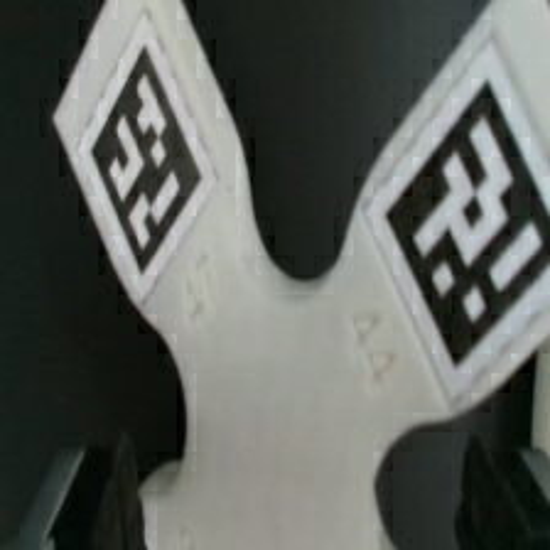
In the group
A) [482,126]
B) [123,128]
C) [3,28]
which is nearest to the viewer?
[482,126]

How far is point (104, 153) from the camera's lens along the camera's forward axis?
8.9cm

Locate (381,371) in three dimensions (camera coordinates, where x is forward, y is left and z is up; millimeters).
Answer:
(74, -20, -11)

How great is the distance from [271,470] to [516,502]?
46mm

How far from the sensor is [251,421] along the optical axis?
0.084 m

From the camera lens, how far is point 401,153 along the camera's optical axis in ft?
0.229

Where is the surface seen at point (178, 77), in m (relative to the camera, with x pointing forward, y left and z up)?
(0.083, 0.022, 0.023)

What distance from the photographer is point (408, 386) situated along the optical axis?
0.073 m

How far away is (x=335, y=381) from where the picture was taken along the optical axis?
7.7 cm

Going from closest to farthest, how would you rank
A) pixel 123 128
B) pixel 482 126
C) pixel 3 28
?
1. pixel 482 126
2. pixel 123 128
3. pixel 3 28

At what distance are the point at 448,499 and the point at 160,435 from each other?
91mm

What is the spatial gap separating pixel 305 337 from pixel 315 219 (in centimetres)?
5.2

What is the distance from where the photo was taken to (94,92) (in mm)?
89

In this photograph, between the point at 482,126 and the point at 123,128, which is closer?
the point at 482,126

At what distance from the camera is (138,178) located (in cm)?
8.7

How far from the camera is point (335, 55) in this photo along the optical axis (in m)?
0.132

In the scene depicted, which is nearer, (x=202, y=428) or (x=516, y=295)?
(x=516, y=295)

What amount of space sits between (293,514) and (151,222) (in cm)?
4.8

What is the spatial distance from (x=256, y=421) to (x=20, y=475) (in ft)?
0.260

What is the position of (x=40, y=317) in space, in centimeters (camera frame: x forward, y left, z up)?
(11.8, 7.2, -0.8)

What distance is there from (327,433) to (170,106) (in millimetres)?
51

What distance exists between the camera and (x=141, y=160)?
8.7 cm

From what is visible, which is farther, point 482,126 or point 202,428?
point 202,428
